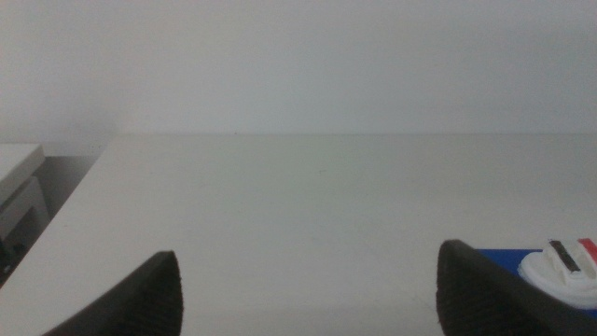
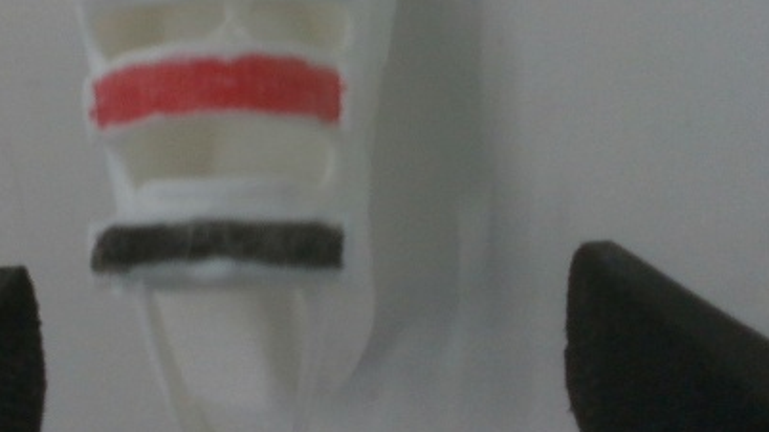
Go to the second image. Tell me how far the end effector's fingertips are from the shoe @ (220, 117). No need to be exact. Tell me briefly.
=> The gap is 4 centimetres.
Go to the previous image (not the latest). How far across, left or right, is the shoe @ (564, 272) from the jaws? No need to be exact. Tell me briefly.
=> 22 centimetres to the right to line up with the shoe @ (564, 272).
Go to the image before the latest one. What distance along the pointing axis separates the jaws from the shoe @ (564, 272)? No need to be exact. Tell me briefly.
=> 20 centimetres forward.
